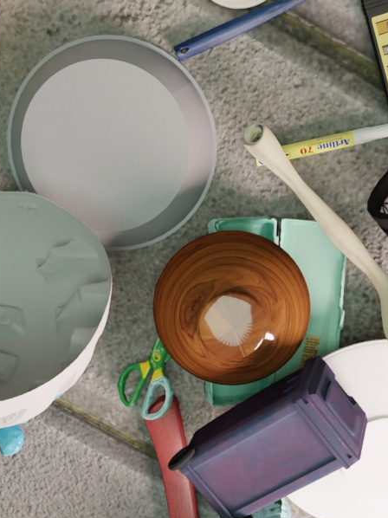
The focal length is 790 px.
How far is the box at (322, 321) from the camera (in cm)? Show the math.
Edge pixels: (236, 217), (236, 404)
Actual size ~ 18.2 cm
Apparent size = 404 - 217 = 187 px
Distance = focal length * actual size / apparent size = 790 * 18.2 / 187 = 76.9 cm
